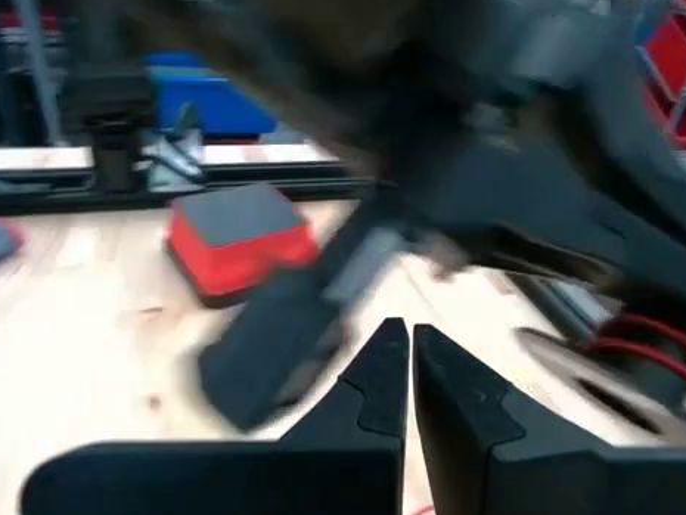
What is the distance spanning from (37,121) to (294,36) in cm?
254.2

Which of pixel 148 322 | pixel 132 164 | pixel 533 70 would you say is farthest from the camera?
pixel 132 164

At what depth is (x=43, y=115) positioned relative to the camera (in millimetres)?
2118

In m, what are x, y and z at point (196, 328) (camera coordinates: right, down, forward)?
(-0.112, 0.055, 0.372)

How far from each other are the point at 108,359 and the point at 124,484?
342mm

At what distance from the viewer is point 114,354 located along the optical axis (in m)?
0.343

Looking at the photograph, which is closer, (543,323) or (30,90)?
(543,323)

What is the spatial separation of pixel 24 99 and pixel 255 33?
8.273ft

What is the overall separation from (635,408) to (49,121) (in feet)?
8.137

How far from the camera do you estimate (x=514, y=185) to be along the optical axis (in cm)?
9.4

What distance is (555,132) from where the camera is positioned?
107mm

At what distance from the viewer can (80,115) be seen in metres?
0.438

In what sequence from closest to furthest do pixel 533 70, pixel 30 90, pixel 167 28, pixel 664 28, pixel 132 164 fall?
pixel 533 70, pixel 167 28, pixel 132 164, pixel 30 90, pixel 664 28

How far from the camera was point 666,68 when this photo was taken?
2.421 metres

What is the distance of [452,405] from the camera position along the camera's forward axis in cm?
7.2

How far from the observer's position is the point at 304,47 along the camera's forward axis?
10.5 centimetres

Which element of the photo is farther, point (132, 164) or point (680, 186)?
point (132, 164)

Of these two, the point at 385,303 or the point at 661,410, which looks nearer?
the point at 661,410

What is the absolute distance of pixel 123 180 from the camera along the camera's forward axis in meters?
0.501

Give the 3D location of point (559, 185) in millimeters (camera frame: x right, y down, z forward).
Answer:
(46, -15, 98)

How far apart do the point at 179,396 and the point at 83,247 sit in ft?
0.703

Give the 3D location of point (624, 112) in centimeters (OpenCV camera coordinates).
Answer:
(6.2, -3.2, 10.1)

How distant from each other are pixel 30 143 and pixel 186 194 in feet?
6.910
